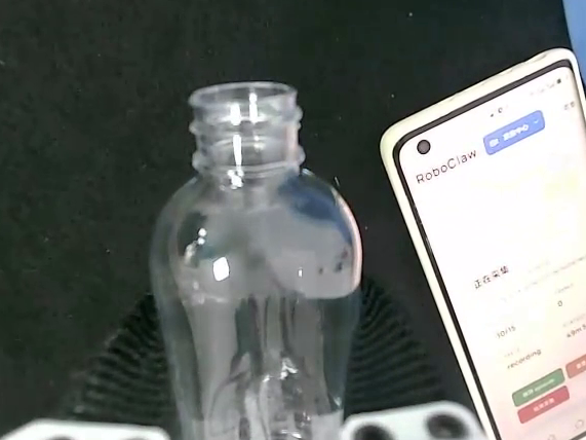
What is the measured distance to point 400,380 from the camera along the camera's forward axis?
89 millimetres

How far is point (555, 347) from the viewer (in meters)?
0.187

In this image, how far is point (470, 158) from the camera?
0.532 feet

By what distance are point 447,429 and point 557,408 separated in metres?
0.150

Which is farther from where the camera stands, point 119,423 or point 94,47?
point 94,47

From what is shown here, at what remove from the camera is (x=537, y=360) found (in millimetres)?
187

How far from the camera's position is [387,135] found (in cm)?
15.8

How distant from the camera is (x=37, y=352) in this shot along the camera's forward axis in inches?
6.25

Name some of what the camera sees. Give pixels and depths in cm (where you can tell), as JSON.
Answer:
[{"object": "phone", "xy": [493, 264], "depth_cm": 17.4}, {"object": "clear bottle", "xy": [252, 254]}]

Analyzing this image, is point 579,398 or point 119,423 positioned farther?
point 579,398

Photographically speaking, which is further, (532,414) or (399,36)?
(532,414)

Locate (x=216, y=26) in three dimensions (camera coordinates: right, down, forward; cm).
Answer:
(-2.4, -5.9, 14.3)

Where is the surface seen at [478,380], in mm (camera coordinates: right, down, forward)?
(74, 64, 187)

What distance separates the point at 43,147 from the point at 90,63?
0.098 feet

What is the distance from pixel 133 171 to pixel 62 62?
0.123 ft

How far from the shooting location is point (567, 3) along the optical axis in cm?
15.6

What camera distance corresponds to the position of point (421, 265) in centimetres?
17.3
